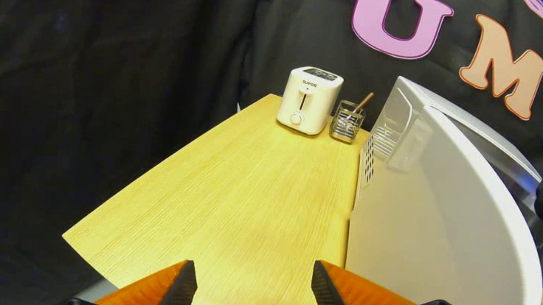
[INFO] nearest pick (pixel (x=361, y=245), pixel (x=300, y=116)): pixel (x=361, y=245)
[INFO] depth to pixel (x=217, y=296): 8.4 in
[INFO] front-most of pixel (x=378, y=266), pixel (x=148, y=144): pixel (x=378, y=266)
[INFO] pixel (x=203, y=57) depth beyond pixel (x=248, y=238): 14.0 in
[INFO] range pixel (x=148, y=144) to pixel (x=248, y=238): 16.3 in
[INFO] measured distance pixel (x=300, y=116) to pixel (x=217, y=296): 19.2 in
